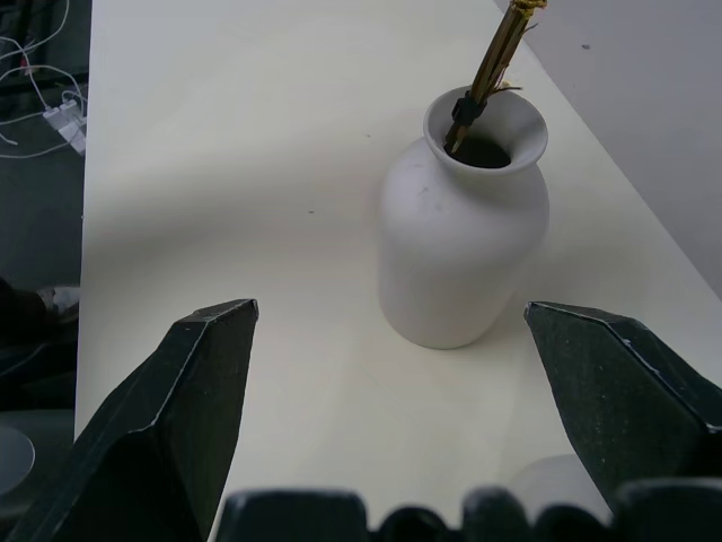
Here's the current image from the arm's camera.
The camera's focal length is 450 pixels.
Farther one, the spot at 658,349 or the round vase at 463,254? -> round vase at 463,254
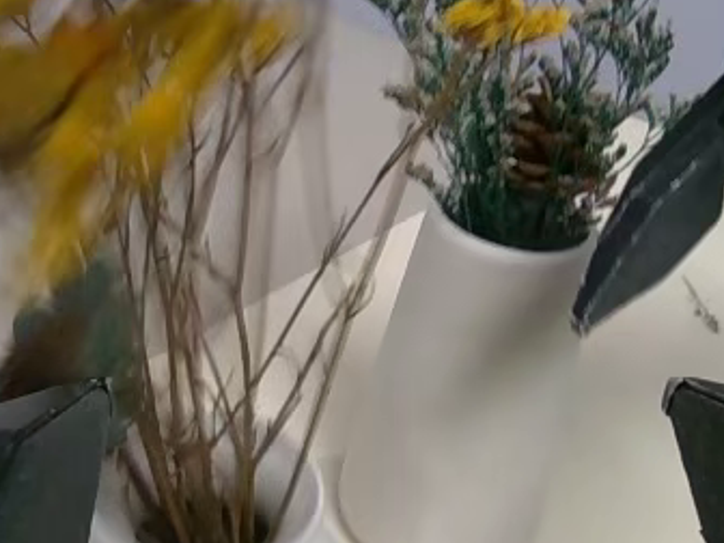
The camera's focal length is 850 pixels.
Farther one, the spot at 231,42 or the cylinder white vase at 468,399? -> cylinder white vase at 468,399
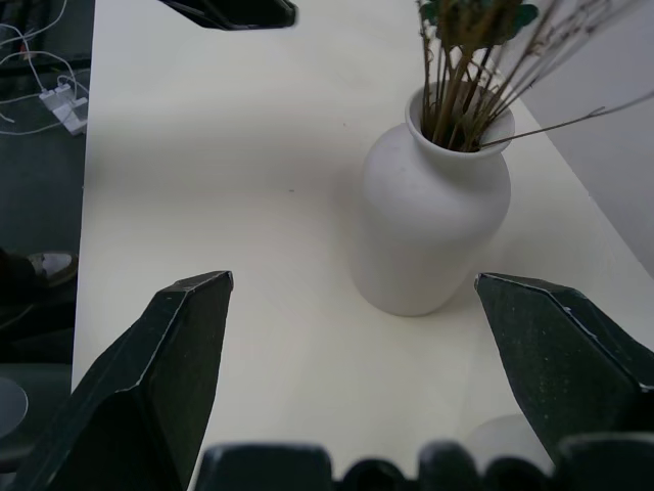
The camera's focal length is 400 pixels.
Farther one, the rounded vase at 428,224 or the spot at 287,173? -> spot at 287,173
